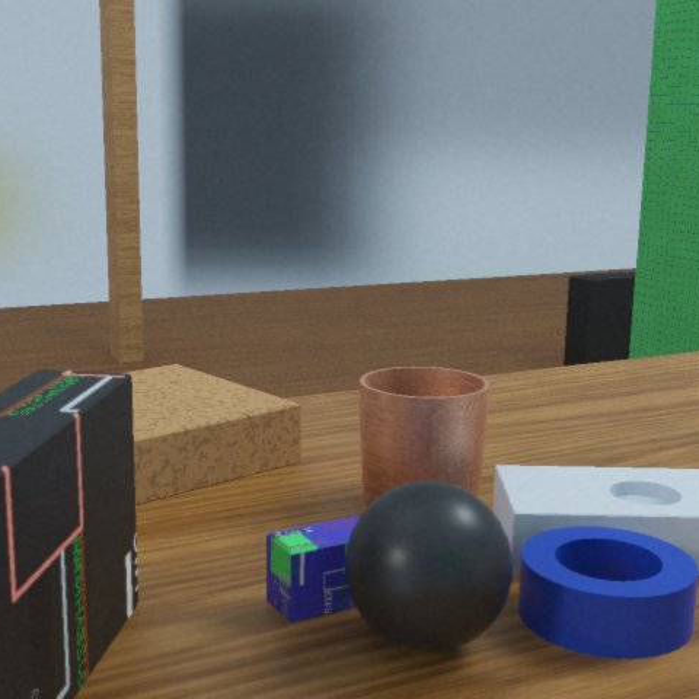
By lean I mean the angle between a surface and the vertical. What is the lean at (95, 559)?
About 0°.
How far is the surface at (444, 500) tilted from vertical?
About 71°.
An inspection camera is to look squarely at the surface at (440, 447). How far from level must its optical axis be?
About 2°.
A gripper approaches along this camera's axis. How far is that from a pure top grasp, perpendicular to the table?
About 78°.
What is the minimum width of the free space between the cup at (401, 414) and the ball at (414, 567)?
About 7 centimetres.
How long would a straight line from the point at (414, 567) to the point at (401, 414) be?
About 12 centimetres.
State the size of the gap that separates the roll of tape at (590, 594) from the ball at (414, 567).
About 1 centimetre.
